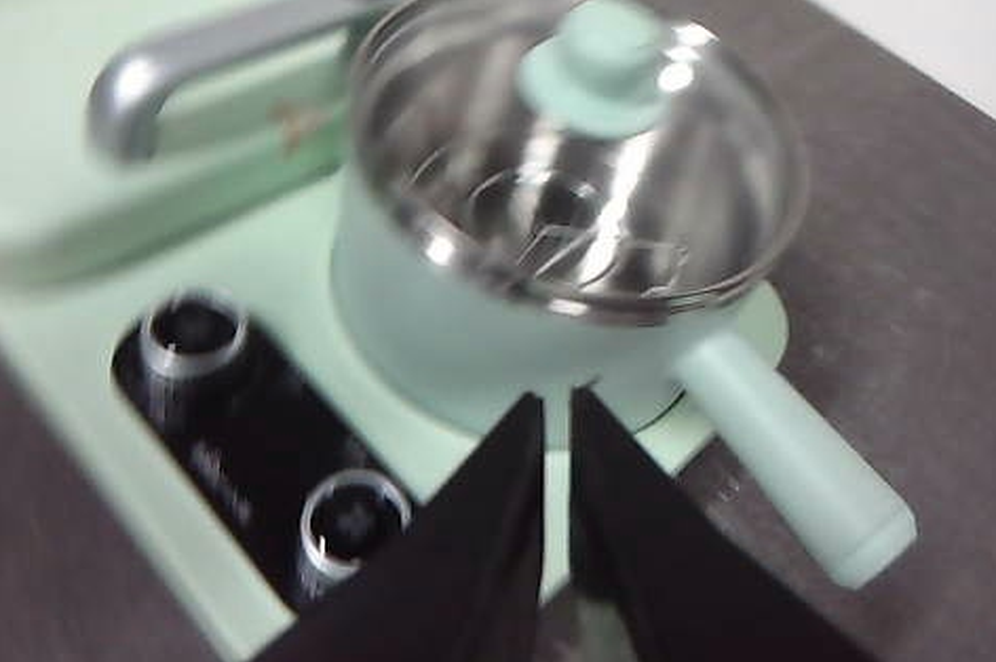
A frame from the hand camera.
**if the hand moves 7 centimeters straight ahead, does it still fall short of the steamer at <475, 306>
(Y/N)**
Y

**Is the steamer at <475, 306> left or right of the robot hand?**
left

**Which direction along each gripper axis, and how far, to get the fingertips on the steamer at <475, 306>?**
2.4 centimeters left, 6.4 centimeters down and 15.2 centimeters forward

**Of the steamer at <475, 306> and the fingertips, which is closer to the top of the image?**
the steamer at <475, 306>

